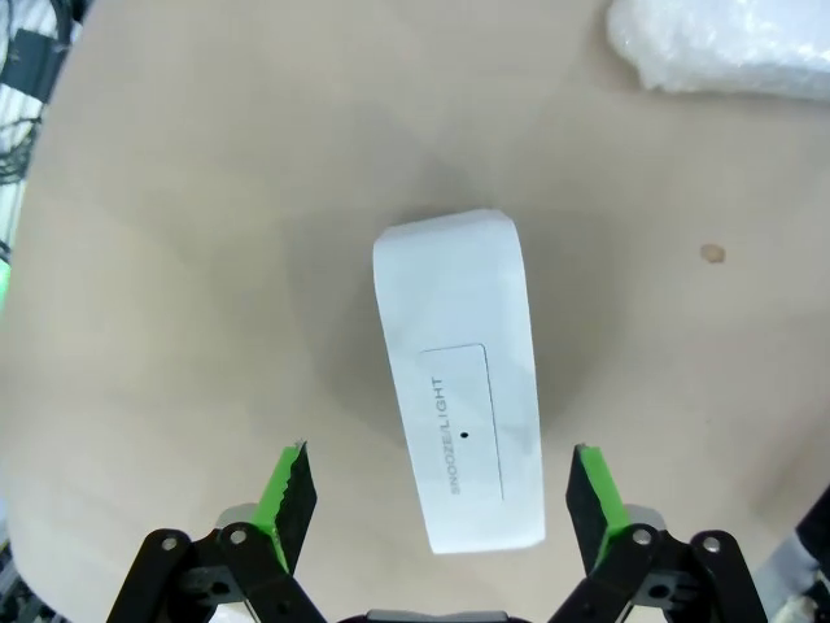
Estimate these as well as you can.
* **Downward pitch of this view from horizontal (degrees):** 74°
